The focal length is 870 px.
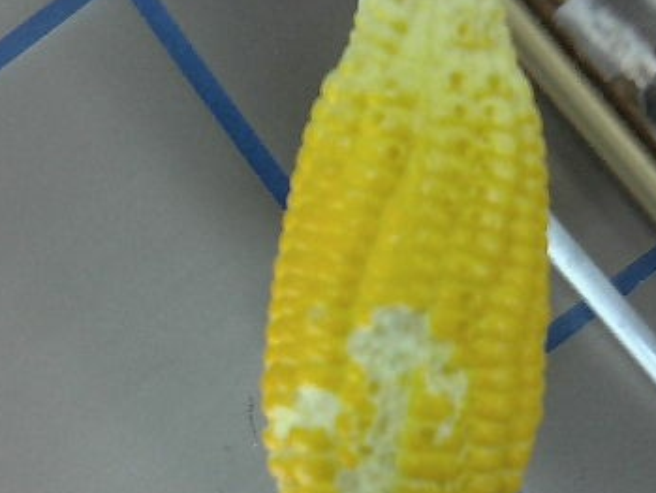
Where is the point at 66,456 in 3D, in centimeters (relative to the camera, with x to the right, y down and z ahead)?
(-11.8, 9.4, 39.3)

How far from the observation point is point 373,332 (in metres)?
0.14

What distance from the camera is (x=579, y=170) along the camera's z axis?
1.279ft

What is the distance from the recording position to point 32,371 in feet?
1.28

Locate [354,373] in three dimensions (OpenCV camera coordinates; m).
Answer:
(0.004, 0.020, 0.135)

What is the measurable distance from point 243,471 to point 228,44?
19.2cm

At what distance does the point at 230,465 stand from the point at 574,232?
0.614ft

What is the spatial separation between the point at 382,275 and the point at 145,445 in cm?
28.6

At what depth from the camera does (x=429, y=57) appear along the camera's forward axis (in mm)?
141

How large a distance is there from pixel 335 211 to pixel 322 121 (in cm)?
1.7

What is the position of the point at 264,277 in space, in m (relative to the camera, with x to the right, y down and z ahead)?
(-0.029, 0.014, 0.390)

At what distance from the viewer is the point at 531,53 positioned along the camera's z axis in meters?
0.31

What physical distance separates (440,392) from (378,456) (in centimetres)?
1.4

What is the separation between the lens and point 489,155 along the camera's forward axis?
138mm

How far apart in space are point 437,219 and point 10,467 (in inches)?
12.58

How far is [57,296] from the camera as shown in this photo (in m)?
0.39

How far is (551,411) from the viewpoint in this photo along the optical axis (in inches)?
15.53

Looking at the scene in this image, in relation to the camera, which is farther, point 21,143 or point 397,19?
point 21,143

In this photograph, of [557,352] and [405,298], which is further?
[557,352]

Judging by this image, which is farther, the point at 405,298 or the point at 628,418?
the point at 628,418

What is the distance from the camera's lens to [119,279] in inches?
15.34
